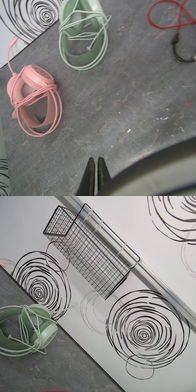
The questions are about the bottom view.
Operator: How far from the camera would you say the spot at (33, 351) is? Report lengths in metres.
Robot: 0.505 metres.
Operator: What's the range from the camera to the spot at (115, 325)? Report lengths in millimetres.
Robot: 699 millimetres.
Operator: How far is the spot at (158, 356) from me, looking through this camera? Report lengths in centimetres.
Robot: 67.7 centimetres.
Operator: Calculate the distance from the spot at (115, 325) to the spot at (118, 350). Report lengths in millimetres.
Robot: 114 millimetres.
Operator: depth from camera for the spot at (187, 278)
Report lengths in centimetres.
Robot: 58.0 centimetres.
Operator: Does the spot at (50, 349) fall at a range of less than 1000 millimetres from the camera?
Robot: Yes.
